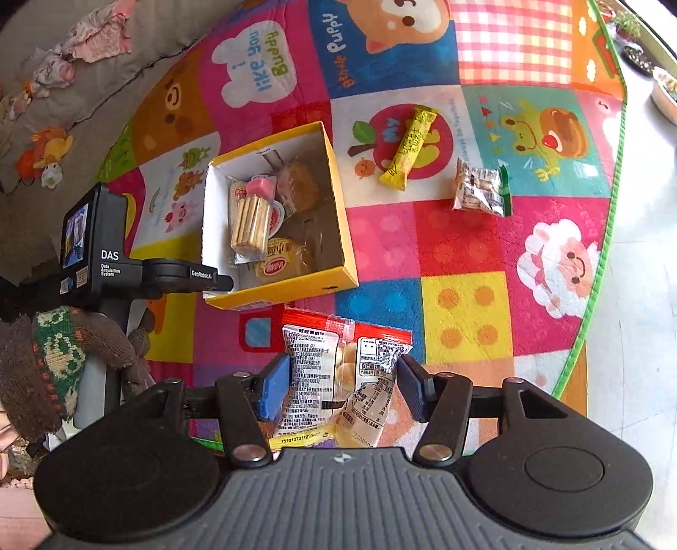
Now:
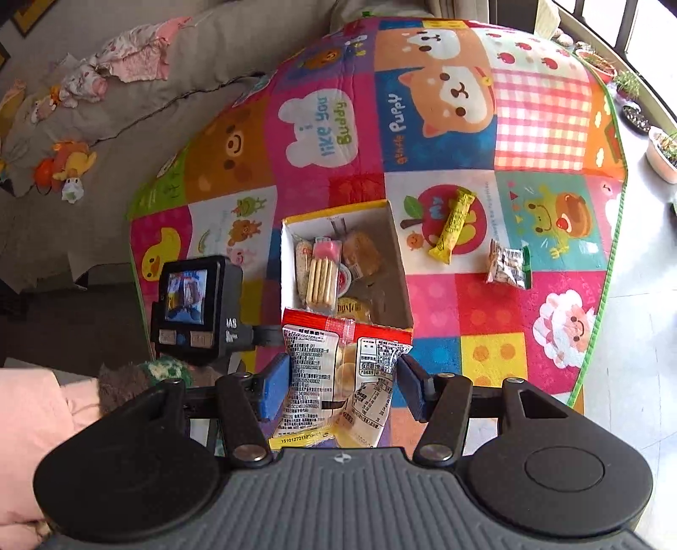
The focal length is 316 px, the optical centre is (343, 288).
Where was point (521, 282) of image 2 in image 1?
[497, 208]
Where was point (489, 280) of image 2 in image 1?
[456, 207]
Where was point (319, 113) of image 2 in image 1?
[251, 47]
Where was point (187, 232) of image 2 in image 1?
[140, 195]
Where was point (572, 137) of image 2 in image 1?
[553, 45]
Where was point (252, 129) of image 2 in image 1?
[188, 78]
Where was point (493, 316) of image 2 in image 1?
[464, 251]
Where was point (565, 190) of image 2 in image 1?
[551, 105]
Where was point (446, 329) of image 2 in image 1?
[403, 270]
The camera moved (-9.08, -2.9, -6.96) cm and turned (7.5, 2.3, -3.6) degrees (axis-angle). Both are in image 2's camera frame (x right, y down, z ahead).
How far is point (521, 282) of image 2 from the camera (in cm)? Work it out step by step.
Match in image 1: (497, 208)
Lens distortion: too large to triangulate
Estimated depth: about 41.0 cm
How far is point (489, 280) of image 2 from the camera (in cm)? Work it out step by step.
Match in image 1: (456, 207)
Lens distortion: too large to triangulate
Estimated depth: about 42.5 cm
